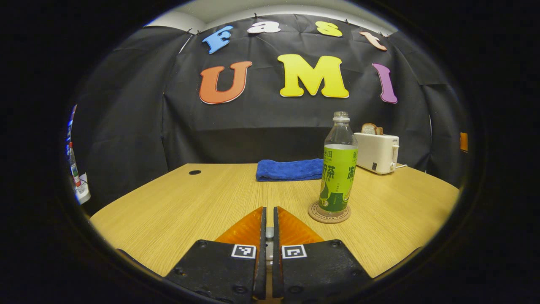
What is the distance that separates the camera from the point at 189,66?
1.920 ft

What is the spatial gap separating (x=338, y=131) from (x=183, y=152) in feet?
2.53

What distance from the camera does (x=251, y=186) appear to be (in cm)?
37.7

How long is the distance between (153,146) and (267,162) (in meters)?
0.67

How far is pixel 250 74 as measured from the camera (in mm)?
579

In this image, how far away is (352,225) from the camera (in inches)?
6.81

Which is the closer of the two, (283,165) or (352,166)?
(352,166)

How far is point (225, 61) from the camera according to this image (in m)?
0.59

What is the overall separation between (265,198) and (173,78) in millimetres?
978

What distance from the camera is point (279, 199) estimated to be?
0.30m

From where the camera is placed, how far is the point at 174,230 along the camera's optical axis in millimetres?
157

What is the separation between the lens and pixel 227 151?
2.083ft

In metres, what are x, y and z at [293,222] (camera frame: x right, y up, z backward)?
(0.023, -0.070, -0.108)

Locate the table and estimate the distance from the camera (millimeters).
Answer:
(190, 202), 266 millimeters

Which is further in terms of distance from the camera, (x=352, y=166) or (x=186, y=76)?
(x=186, y=76)

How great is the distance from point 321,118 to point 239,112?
0.38m

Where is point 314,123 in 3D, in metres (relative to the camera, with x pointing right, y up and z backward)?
(0.203, 0.166, -0.562)

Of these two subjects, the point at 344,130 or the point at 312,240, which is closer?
the point at 312,240
